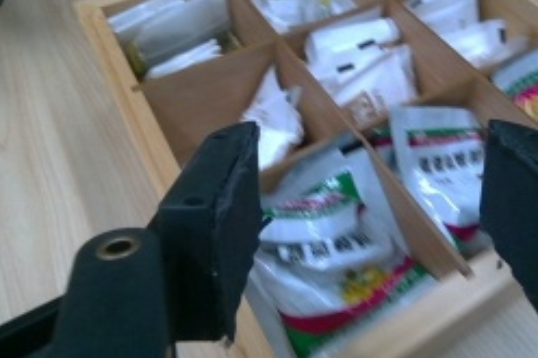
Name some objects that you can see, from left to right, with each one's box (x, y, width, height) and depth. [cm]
- small white packet: [143, 39, 78, 41], 25.9 cm
- white plastic snack packet: [241, 67, 63, 102], 21.7 cm
- small white packet: [304, 17, 95, 46], 24.3 cm
- white plastic snack packet: [332, 46, 87, 80], 24.3 cm
- white plastic snack packet: [390, 106, 94, 146], 20.6 cm

